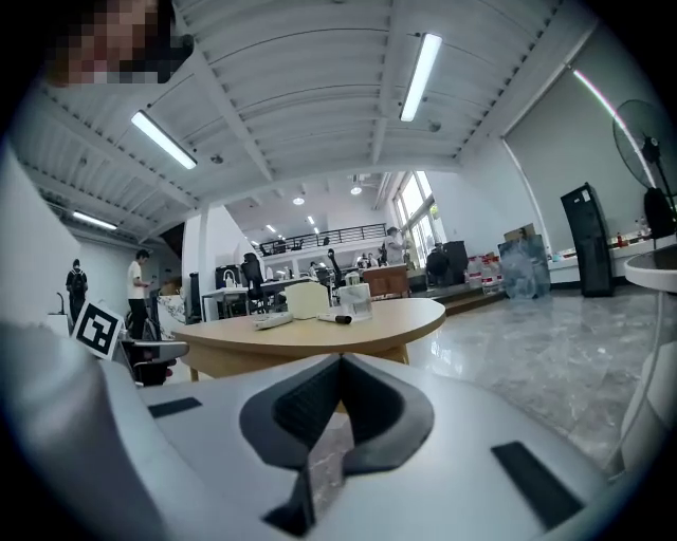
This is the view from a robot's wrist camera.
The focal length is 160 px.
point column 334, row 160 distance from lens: 2.62 meters
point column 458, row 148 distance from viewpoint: 2.32 meters
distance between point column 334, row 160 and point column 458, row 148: 2.60 meters
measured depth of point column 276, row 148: 2.11 meters
